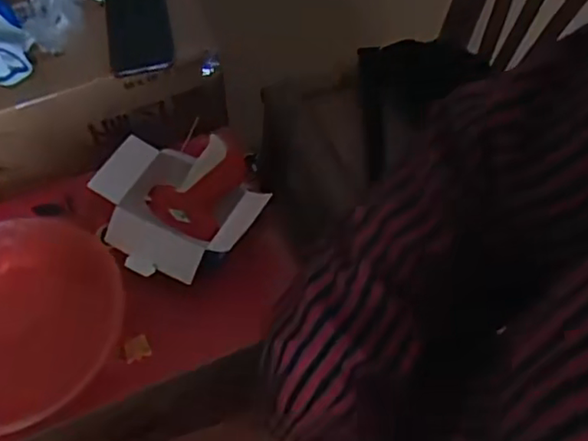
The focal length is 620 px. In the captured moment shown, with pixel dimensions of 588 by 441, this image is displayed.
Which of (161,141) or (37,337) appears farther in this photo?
(161,141)

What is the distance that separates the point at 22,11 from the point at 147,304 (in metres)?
0.410

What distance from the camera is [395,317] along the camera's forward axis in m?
0.390

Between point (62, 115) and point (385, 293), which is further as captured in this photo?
point (62, 115)

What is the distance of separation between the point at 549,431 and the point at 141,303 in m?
0.454

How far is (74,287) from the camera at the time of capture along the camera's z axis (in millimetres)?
688

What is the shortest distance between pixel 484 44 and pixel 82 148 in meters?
0.545

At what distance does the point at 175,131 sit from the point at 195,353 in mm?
289

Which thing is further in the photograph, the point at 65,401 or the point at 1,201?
the point at 1,201

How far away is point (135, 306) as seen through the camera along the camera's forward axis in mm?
705

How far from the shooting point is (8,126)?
2.346 feet

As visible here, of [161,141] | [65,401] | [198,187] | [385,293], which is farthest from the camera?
[161,141]

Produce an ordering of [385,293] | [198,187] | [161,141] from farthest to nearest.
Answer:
1. [161,141]
2. [198,187]
3. [385,293]

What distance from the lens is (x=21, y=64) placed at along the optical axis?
2.219ft

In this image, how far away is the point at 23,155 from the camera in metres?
0.765

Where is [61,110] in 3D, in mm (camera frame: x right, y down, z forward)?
(-278, -132, 723)

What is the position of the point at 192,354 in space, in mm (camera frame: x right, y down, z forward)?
(-116, 151, 723)

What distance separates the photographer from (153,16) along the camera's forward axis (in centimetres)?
80.1

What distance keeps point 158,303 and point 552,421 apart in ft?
1.462

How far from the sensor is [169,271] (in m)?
0.724

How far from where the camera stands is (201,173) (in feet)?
2.456

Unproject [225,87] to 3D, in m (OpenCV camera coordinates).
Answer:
(-0.091, -0.177, 0.805)

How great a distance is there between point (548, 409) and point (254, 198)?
0.426m
